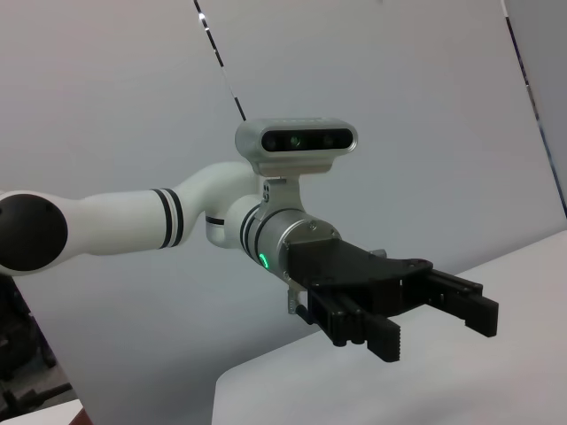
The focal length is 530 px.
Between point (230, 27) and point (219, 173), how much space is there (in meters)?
0.320

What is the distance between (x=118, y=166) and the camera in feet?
2.531

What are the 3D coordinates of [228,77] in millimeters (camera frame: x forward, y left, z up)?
(767, 88, 195)

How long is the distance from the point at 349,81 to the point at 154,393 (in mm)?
562

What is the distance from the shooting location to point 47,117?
29.22 inches

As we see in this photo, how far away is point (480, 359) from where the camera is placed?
1.920 ft

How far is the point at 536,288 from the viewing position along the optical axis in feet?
2.264

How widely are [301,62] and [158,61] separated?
0.202m

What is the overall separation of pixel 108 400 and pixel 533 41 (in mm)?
827

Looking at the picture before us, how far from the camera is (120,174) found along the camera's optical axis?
0.774 m

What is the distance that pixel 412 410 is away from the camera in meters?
0.546

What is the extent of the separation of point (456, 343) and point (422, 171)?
0.962 ft

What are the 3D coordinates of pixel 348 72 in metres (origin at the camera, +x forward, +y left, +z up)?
(0.788, -0.086, 0.208)

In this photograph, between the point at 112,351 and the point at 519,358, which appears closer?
the point at 519,358

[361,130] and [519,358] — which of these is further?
[361,130]

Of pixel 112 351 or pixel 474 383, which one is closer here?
pixel 474 383

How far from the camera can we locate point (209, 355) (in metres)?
0.838

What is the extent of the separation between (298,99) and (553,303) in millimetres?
431

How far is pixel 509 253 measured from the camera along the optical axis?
33.76 inches

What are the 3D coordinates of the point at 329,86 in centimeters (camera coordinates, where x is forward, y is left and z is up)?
(78.9, -5.8, 18.7)

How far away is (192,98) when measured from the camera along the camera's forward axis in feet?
2.511
